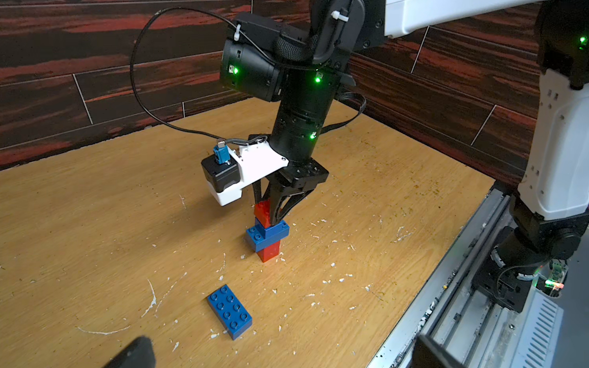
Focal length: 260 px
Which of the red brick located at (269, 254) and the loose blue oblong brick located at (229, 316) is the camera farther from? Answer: red brick
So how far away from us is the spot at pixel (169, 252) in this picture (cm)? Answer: 41.8
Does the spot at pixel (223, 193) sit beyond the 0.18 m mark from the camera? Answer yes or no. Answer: yes
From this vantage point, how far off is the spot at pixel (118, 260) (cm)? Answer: 39.4
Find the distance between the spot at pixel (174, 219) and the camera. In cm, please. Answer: 46.9
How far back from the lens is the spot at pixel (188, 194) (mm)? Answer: 520
